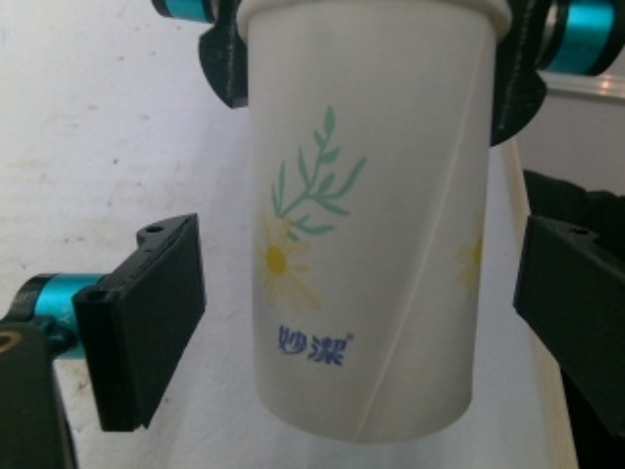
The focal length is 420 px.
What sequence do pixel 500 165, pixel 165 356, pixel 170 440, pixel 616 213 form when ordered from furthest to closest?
1. pixel 616 213
2. pixel 500 165
3. pixel 170 440
4. pixel 165 356

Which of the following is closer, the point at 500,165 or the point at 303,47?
the point at 303,47

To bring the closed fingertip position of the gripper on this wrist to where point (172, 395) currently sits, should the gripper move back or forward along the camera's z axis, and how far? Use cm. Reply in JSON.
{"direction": "forward", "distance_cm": 4.6}

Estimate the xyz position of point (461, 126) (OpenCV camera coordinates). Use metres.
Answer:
(0.024, -0.017, 0.066)

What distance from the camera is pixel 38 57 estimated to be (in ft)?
0.877

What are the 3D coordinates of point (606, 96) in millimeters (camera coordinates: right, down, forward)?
(725, -340, 1018)

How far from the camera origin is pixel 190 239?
101mm

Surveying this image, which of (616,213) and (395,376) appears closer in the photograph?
(395,376)

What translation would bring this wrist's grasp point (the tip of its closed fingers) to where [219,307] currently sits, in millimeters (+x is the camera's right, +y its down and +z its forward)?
(-51, 24, 63)

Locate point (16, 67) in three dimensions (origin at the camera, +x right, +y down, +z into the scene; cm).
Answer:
(-18.3, -10.3, 26.2)

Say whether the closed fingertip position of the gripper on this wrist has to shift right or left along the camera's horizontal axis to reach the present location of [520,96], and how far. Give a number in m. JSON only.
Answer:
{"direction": "right", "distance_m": 0.035}

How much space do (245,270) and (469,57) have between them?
0.450 feet

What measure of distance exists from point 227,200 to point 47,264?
84 millimetres

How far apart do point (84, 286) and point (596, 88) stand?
1277 mm

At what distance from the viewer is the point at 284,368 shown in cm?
7.7

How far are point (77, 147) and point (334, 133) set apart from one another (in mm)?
209

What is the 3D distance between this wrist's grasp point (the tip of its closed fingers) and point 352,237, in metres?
0.046

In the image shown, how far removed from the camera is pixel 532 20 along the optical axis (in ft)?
0.288

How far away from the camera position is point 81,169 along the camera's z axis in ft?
0.715

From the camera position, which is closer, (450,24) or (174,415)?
(450,24)

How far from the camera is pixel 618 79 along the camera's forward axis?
1049mm

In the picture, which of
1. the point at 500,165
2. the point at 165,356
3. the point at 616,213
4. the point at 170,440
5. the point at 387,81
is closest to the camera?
the point at 387,81

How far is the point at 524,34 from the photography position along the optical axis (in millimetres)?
90

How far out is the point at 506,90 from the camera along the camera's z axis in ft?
0.316

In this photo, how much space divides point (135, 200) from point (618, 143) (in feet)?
3.576

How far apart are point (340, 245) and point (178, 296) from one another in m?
0.044

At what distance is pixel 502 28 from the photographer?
85 mm
